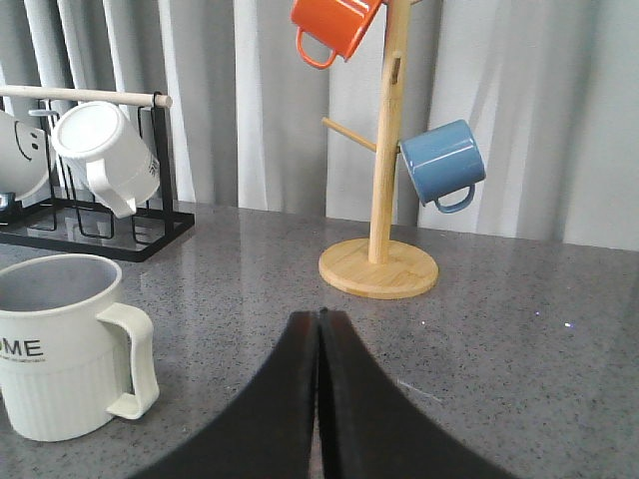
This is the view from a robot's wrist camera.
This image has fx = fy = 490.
Q: distance from camera to the surface at <607, 390> (centimeters)?
A: around 37.9 centimeters
Q: distance from camera to the cup at <63, 344> (centimeters)?
A: around 29.3 centimeters
Q: distance from camera to the surface at <152, 86> (centimeters)?
A: around 73.4 centimeters
Q: distance from camera to the surface at <388, 206> (centimeters)?
A: around 52.5 centimeters
